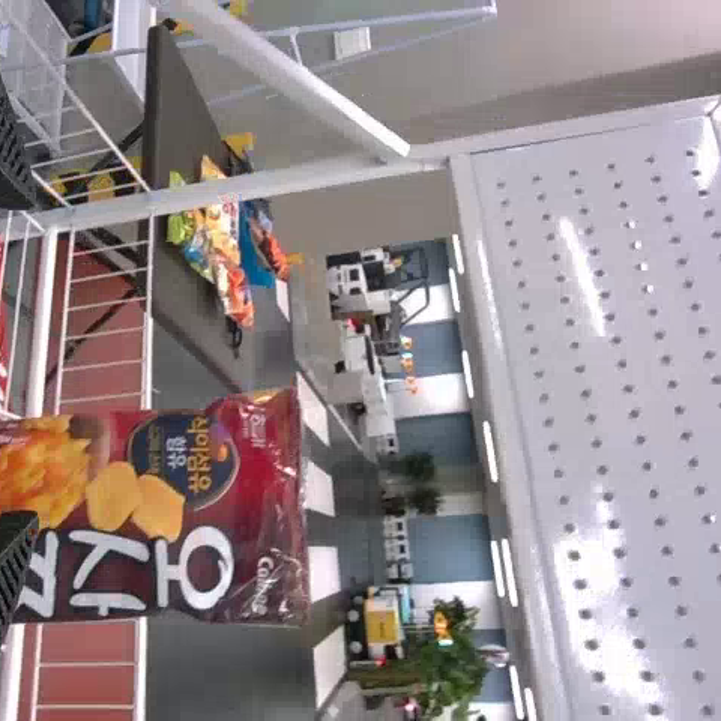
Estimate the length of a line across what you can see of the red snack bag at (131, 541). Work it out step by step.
Real span ~ 12.3 cm
Endpoints: (125, 412), (135, 615)
Span in the image = sqrt((135 - 125)**2 + (615 - 412)**2) = 203 px
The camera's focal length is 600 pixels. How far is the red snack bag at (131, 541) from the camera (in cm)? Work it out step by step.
Depth = focal length * real span / span in the image = 600 * 12.3 / 203 = 36.4 cm
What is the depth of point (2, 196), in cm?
14.3
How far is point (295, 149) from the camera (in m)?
2.020
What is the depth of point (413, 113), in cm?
191.0
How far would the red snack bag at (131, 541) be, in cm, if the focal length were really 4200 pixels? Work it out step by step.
Depth = focal length * real span / span in the image = 4200 * 12.3 / 203 = 254.5 cm
